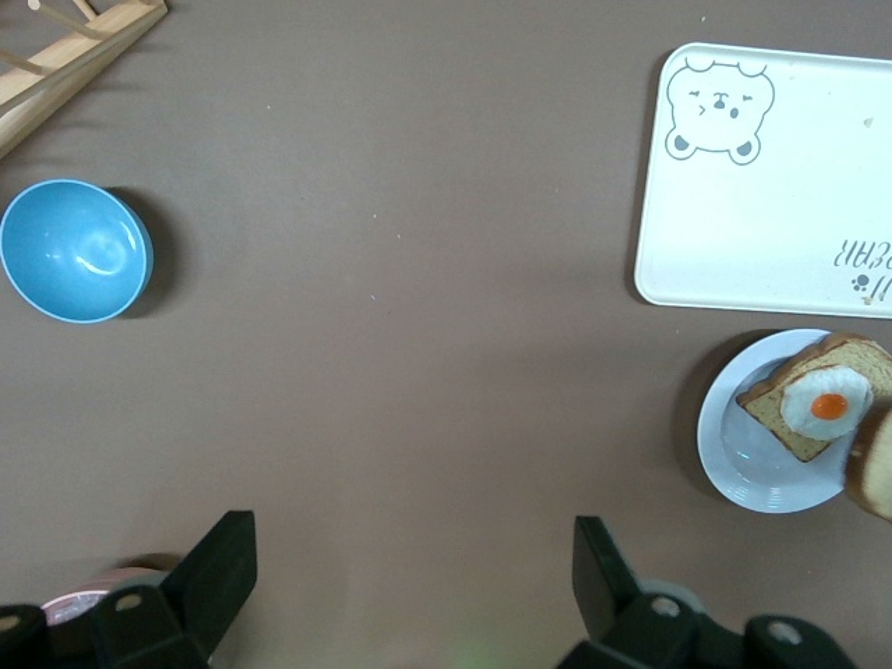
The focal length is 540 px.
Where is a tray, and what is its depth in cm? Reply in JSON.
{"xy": [767, 216], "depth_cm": 58.7}
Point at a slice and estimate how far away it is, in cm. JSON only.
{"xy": [869, 466], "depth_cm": 55.1}
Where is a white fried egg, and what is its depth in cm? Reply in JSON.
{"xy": [828, 400], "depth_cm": 58.1}
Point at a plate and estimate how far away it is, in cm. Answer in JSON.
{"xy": [750, 467], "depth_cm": 63.0}
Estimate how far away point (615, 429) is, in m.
0.629
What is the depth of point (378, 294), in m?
0.583
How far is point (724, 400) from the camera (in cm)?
59.8
